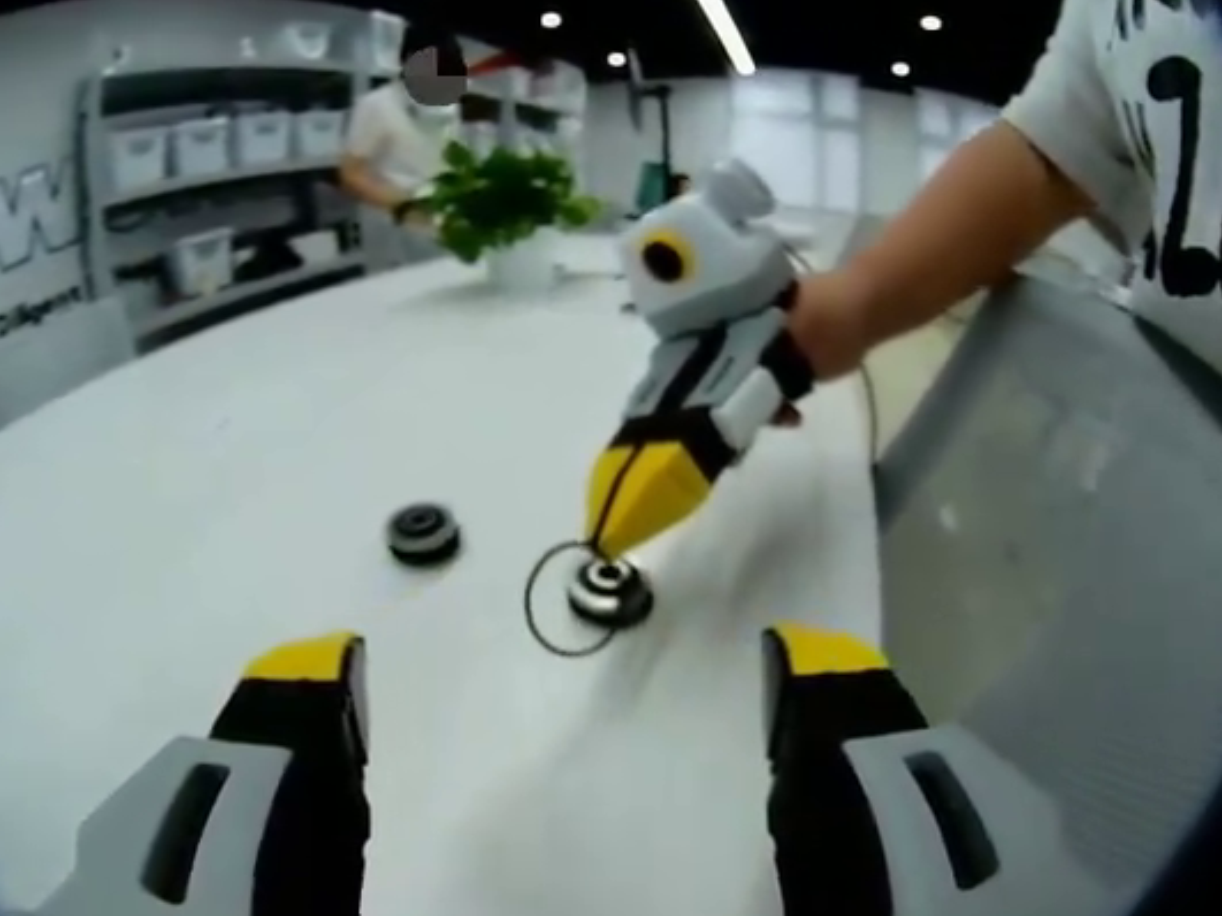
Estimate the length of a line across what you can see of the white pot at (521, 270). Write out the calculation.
Physical size ≈ 13.5 cm
Edges: (486, 269), (554, 259)
Size in the image = √((554 - 486)² + (269 - 259)²) = 69 px
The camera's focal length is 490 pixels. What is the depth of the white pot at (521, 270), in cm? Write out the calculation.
Distance from the camera = focal length · physical size / size in the image = 490 · 13.5 / 69 = 95.9 cm
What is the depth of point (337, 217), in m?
2.656
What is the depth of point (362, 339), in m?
0.687
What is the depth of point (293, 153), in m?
1.847
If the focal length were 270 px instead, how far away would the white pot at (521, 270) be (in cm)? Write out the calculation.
Distance from the camera = focal length · physical size / size in the image = 270 · 13.5 / 69 = 52.8 cm
